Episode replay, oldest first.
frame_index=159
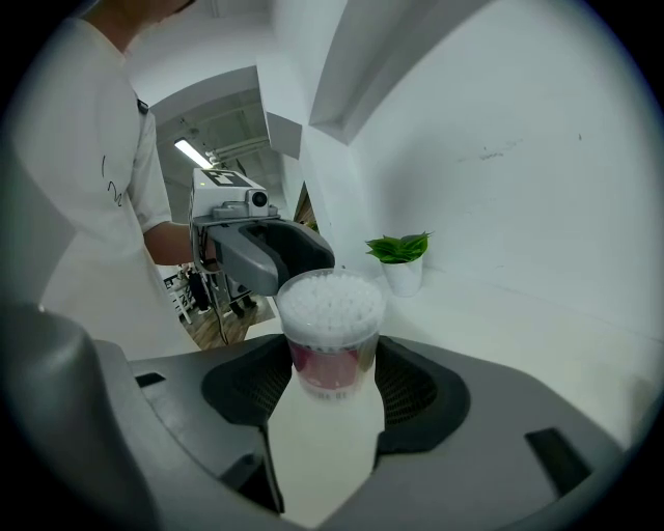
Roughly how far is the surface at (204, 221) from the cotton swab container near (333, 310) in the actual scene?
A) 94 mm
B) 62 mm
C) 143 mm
C
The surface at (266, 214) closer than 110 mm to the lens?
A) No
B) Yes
A
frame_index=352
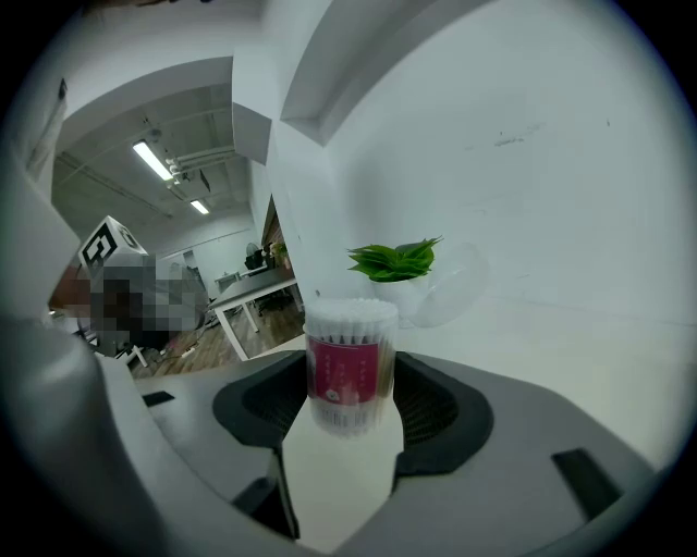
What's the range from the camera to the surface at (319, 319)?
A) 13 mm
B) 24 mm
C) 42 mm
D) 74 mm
D
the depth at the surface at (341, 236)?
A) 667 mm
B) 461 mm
A
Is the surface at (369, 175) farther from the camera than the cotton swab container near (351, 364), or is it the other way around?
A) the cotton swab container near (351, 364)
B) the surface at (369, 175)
B
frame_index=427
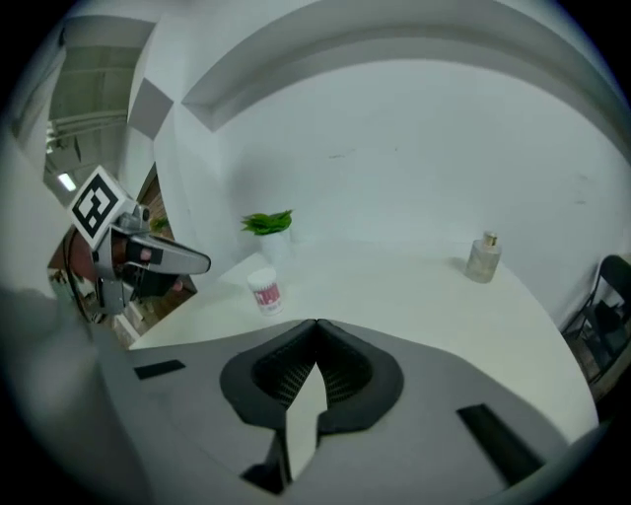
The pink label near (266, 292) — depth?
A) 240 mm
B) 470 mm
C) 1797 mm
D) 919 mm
A
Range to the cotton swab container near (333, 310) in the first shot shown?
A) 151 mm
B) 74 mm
B
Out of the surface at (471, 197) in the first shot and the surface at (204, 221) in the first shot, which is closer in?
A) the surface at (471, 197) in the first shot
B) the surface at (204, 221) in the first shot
B
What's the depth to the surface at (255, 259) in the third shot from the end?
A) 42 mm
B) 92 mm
B
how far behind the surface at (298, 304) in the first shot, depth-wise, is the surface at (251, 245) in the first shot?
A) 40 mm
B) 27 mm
B
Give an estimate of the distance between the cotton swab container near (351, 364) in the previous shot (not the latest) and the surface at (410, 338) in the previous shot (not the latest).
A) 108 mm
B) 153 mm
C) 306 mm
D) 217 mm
D
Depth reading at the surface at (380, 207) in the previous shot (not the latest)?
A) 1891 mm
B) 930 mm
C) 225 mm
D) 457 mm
D
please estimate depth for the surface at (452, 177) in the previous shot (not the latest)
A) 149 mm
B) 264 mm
B
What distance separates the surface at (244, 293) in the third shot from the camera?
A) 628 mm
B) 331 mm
B
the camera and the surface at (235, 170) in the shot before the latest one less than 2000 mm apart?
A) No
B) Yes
A
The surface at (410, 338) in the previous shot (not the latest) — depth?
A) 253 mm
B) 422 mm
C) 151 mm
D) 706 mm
A
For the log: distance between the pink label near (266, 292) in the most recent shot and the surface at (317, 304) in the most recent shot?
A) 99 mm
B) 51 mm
A
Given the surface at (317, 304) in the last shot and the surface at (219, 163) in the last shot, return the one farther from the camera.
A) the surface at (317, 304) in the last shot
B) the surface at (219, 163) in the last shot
B
